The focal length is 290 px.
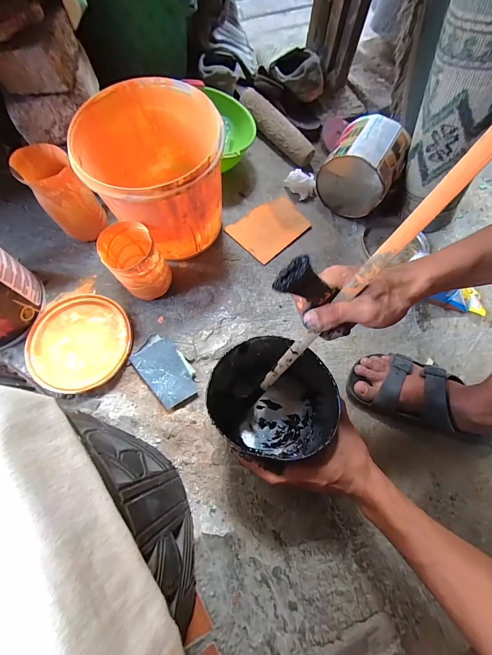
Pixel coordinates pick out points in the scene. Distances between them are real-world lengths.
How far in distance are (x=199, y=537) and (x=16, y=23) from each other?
75.9 cm

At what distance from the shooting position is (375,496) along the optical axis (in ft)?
1.077

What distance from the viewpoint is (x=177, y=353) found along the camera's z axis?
0.515 m

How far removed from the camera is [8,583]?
17.2 cm

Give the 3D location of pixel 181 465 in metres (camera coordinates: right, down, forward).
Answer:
(-0.106, 0.227, 0.481)

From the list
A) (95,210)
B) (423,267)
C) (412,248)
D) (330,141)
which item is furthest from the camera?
(330,141)

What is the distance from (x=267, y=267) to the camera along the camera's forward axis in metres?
0.596

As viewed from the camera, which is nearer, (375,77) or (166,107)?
(166,107)

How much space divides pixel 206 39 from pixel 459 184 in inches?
31.41

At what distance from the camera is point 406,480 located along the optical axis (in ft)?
1.551

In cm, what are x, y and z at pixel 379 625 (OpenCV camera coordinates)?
(18.0, 40.3, 39.6)

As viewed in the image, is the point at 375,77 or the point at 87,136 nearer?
the point at 87,136

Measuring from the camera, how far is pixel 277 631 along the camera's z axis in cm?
39.8

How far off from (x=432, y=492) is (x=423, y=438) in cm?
8.1

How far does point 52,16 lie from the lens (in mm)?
420

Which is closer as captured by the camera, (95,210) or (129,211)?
(129,211)

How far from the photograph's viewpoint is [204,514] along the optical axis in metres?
0.448

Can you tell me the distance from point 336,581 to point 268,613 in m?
0.103

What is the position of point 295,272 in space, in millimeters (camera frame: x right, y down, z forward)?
(40, -45, 237)

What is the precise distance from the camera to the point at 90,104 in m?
0.437

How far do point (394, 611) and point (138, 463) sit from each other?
0.406 m

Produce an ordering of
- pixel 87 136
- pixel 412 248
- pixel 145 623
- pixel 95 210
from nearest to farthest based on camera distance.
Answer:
1. pixel 145 623
2. pixel 87 136
3. pixel 95 210
4. pixel 412 248

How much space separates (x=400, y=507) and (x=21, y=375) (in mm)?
392
